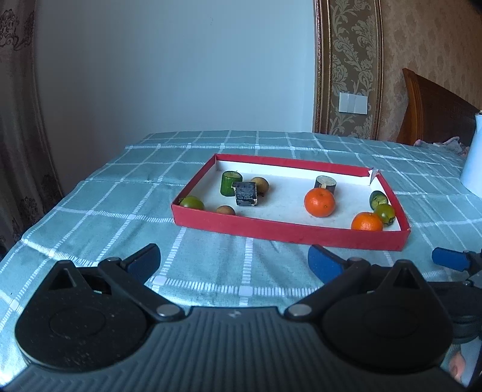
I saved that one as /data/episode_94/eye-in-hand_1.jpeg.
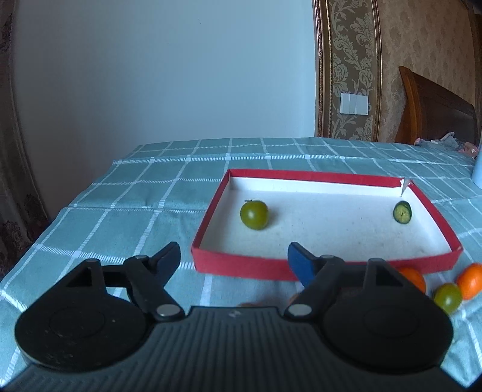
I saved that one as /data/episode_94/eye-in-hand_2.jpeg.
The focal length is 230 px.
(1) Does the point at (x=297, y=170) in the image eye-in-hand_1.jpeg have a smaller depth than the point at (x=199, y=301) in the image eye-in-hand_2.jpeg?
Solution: no
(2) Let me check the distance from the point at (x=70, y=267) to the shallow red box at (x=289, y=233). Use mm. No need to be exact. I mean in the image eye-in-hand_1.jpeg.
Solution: ~224 mm
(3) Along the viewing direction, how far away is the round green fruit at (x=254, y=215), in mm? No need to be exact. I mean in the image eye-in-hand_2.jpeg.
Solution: ~257 mm
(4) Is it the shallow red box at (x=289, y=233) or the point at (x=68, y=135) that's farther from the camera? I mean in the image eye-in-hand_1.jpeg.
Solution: the point at (x=68, y=135)
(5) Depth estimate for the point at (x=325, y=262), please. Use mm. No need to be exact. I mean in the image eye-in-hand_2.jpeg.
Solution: ~96 mm
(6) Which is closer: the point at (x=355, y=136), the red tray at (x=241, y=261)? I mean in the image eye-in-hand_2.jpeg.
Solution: the red tray at (x=241, y=261)
